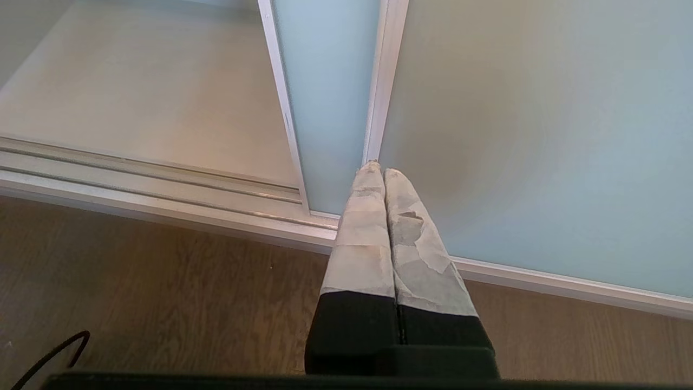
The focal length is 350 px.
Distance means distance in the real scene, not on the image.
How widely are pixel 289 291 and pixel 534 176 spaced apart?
48.8 centimetres

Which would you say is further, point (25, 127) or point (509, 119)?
point (25, 127)

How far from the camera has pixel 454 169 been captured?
0.39m

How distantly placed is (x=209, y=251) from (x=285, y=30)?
537 mm

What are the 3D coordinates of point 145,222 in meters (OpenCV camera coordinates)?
(-0.430, 0.056, 0.731)

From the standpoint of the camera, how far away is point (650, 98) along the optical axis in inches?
10.34

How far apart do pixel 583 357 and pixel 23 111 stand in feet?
4.10

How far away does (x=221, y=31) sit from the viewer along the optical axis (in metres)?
0.87

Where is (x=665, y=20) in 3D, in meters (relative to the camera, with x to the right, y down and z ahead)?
(0.191, -0.106, 0.210)

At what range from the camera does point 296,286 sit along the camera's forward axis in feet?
2.25

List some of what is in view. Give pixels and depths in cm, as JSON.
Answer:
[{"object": "brown wood-grain floor", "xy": [135, 282], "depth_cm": 68.0}]

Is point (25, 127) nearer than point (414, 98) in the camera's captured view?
No

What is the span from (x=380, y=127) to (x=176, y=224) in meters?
0.56

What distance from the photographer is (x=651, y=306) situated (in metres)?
0.67

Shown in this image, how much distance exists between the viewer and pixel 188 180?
700mm

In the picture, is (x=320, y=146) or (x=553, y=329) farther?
(x=553, y=329)

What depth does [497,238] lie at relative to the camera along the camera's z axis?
20.84 inches

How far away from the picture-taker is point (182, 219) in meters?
0.71
